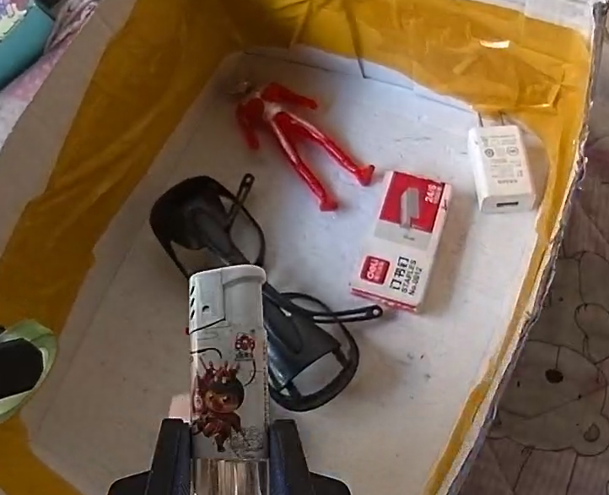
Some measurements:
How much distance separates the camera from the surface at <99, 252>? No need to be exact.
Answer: The camera sees the surface at <99, 252> at a depth of 12in.
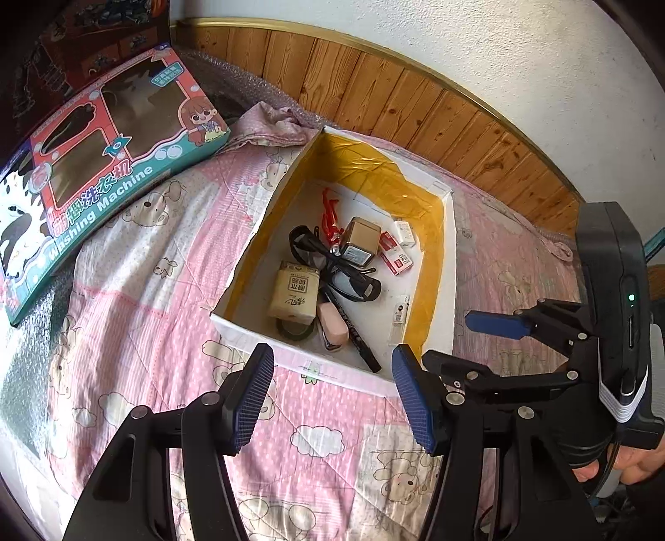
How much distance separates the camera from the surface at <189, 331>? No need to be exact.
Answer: The camera sees the surface at <189, 331> at a depth of 11in.
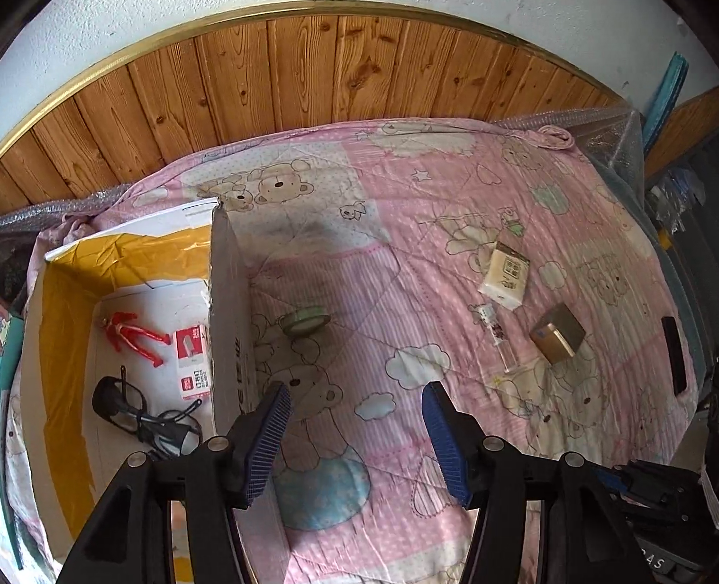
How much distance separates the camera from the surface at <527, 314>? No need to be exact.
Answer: The camera sees the surface at <527, 314> at a depth of 13in.
